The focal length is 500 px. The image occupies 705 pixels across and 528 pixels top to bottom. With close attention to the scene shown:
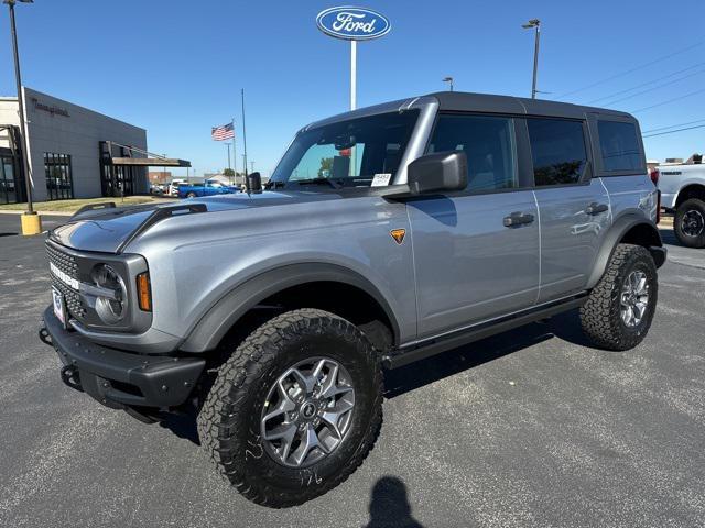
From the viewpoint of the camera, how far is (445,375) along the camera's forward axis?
392 cm

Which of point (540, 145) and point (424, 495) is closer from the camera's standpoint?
point (424, 495)

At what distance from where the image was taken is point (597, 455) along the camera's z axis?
276 centimetres

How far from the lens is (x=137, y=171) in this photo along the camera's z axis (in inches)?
1775

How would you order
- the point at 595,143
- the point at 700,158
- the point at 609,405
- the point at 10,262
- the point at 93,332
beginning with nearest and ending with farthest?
the point at 93,332, the point at 609,405, the point at 595,143, the point at 10,262, the point at 700,158

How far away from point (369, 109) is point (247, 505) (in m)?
2.49

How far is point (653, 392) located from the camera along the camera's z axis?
358cm

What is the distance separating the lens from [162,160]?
3753 cm

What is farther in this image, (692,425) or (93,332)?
(692,425)

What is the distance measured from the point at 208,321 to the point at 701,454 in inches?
107

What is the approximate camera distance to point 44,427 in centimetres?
314

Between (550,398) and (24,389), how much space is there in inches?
150

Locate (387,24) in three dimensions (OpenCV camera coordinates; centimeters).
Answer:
(102, -705, 1467)

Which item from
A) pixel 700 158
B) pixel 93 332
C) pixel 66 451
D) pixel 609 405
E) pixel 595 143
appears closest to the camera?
pixel 93 332

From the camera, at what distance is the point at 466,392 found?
3.61 meters

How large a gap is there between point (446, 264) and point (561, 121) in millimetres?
1787

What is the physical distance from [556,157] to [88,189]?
124 feet

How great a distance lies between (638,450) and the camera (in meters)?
2.80

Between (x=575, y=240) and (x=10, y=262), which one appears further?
(x=10, y=262)

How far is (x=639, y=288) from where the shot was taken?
4.40 m

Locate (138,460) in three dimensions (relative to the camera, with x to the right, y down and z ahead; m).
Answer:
(-1.19, 1.09, 2.76)

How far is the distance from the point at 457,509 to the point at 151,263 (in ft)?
5.81

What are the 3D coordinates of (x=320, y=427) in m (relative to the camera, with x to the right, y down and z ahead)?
(-0.17, 0.83, 2.53)
